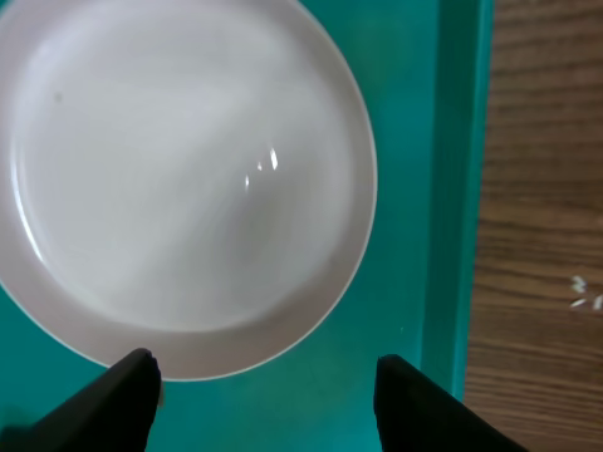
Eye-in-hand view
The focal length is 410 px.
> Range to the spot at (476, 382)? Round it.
0.21 meters
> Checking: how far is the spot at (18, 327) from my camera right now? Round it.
0.21 meters
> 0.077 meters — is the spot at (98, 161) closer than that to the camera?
no
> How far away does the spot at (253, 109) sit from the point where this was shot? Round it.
0.18 meters
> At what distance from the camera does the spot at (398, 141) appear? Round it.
0.18 meters
